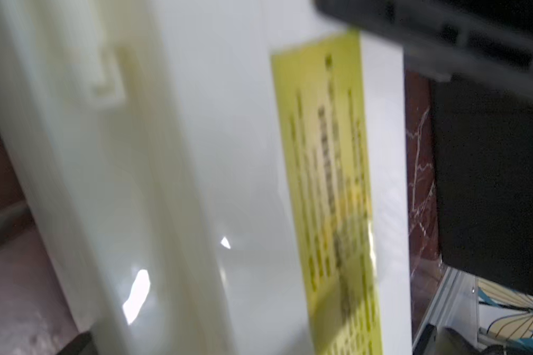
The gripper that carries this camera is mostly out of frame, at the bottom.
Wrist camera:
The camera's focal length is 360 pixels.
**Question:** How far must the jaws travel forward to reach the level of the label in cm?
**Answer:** 1.0 cm

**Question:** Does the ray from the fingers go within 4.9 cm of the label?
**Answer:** no

